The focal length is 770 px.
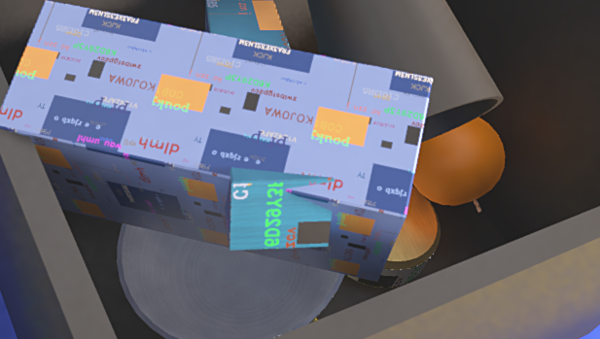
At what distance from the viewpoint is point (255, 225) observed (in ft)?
1.00

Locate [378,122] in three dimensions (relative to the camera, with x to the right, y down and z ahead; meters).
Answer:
(0.031, -0.019, 0.307)

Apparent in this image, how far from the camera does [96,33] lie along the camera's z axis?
32.2 centimetres

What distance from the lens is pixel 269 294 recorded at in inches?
18.64

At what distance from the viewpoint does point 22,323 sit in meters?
0.41

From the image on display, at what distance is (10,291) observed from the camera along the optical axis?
0.43m

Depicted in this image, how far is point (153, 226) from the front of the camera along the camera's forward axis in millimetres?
387

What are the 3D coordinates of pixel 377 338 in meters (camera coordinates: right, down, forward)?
(0.030, 0.065, 0.293)

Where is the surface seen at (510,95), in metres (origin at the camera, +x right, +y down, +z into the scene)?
(0.154, -0.054, 0.568)

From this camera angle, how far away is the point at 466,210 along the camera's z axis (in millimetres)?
625

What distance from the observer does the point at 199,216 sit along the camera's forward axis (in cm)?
35.2

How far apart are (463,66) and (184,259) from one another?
21.6cm

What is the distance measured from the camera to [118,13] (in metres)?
0.44
